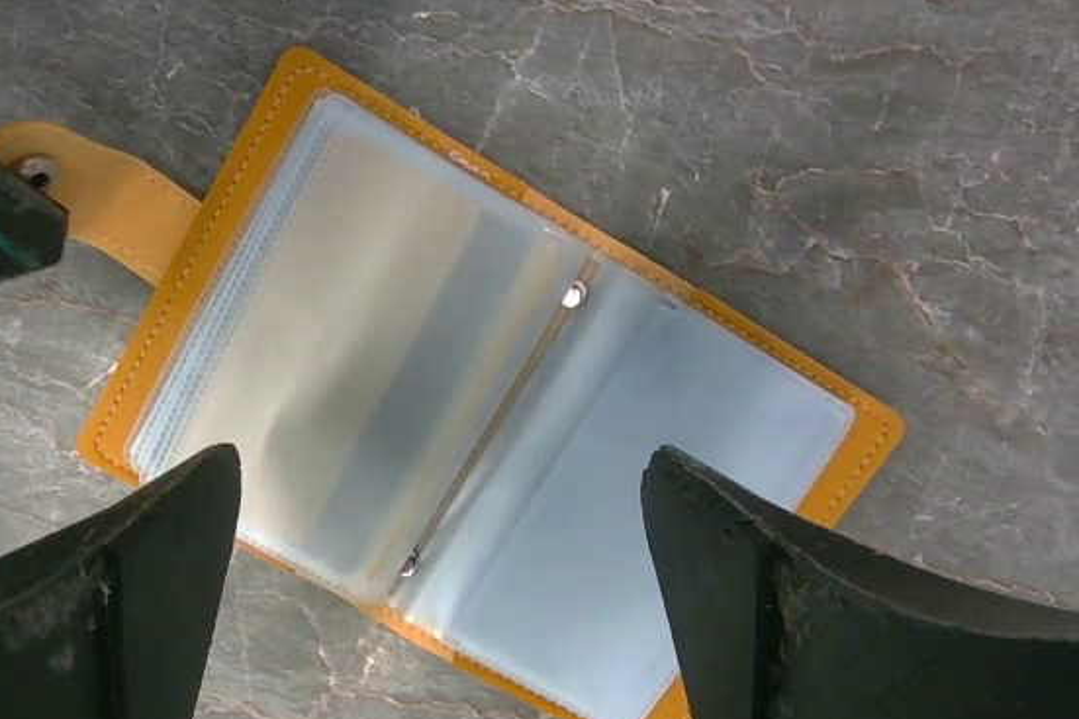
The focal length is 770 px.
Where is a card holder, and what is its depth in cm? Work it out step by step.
Pixel: (445, 373)
Opposite edges: (369, 612), (600, 234)
Span in the image = sqrt((600 - 369)**2 + (612 - 234)**2) = 443 px
True span ~ 10.3 cm
Depth = focal length * true span / span in the image = 770 * 10.3 / 443 = 17.9 cm
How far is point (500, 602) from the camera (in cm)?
17.7
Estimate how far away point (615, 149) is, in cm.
16.7
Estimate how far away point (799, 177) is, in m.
0.168
